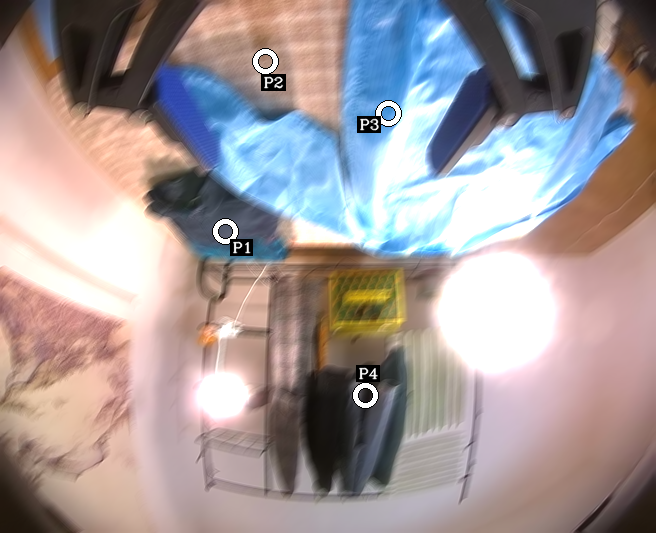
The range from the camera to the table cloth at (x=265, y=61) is 235 millimeters.
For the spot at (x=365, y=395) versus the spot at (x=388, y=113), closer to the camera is the spot at (x=388, y=113).
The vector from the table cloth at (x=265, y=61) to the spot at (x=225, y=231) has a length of 402 millimeters.
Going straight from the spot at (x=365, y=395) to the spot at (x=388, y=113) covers 1004 millimeters.
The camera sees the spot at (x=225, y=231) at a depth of 555 millimeters.
